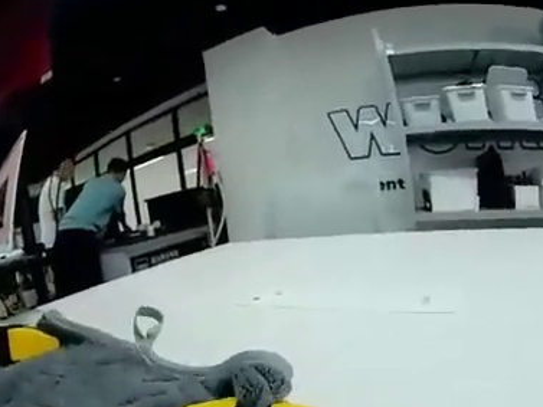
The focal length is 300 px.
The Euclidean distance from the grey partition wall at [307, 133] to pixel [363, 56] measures 96 centimetres.
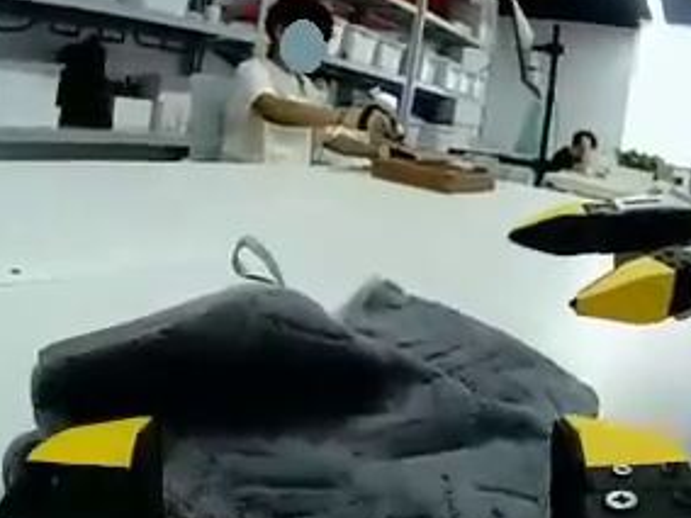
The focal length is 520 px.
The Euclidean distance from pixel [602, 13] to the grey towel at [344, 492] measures 578 centimetres.
